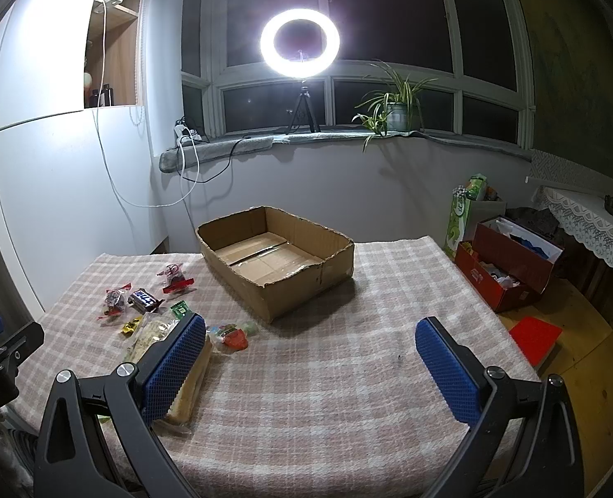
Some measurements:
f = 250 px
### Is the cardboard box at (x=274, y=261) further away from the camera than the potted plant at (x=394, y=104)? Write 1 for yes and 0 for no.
0

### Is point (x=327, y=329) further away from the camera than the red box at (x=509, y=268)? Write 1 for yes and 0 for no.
0

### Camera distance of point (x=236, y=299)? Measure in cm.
36.0 cm

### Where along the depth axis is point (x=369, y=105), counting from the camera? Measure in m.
0.767 m

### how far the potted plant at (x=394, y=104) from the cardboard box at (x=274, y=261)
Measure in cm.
60.4 cm

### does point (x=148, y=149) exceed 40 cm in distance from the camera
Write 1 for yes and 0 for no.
1

